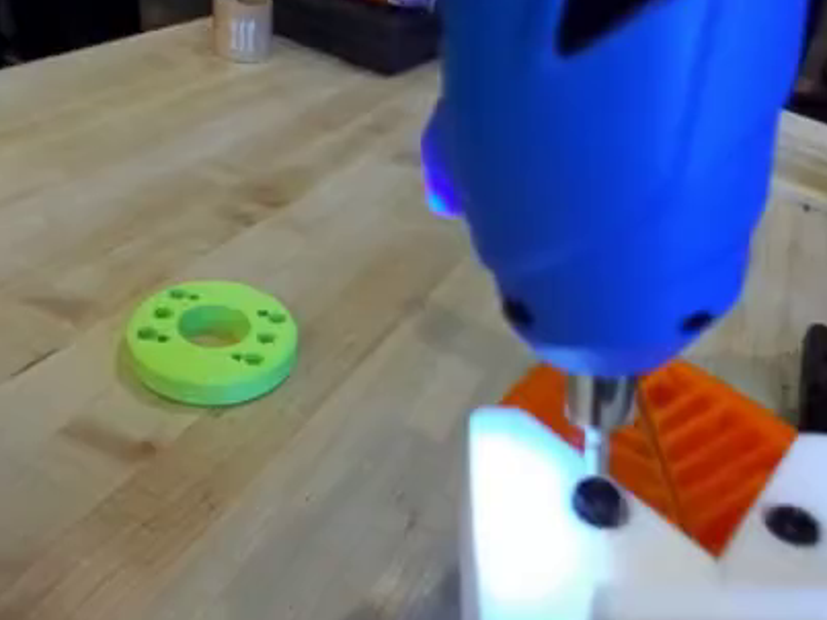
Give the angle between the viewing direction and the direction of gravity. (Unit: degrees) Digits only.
54

